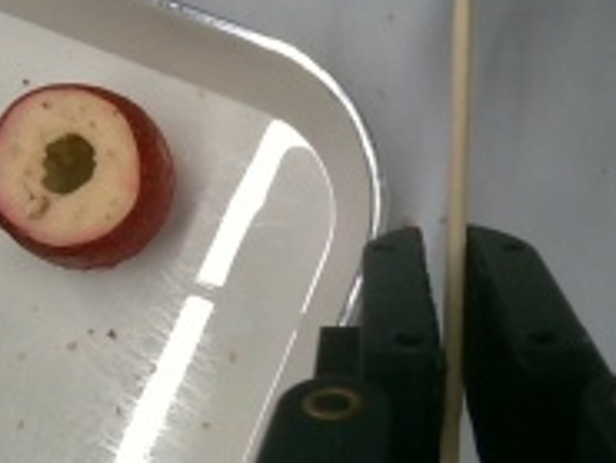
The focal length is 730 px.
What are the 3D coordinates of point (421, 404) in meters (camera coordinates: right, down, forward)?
(0.012, 0.018, 0.073)

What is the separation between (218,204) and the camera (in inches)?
5.40

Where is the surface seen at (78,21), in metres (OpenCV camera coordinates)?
(-0.043, -0.039, 0.140)

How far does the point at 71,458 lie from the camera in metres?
0.132

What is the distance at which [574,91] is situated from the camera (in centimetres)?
13.8

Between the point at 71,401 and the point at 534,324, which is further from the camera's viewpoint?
the point at 71,401

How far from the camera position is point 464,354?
0.088 metres

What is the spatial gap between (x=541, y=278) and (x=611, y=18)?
81 mm

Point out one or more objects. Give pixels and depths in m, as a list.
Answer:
- glossy white tray (317, 128): 0.133 m

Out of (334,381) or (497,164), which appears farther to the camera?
(497,164)

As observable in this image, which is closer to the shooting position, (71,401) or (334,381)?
(334,381)

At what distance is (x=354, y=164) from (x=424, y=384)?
0.194ft

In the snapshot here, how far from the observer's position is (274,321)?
133 mm

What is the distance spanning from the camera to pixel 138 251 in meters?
0.128

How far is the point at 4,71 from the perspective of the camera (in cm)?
14.4

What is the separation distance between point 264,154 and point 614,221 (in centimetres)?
6.8

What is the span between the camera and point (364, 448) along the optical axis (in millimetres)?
62
